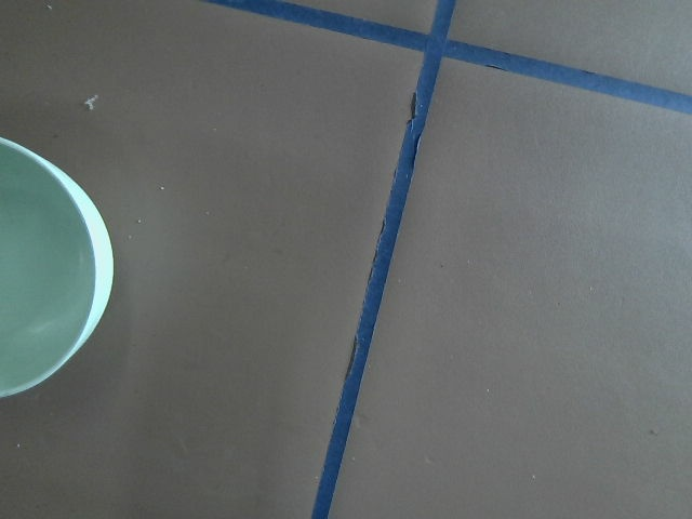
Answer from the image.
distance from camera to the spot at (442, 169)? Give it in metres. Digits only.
0.292
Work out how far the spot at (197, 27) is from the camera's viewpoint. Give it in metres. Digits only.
0.290
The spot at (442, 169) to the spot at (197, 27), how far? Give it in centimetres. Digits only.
16.5
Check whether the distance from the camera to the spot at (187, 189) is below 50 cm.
yes
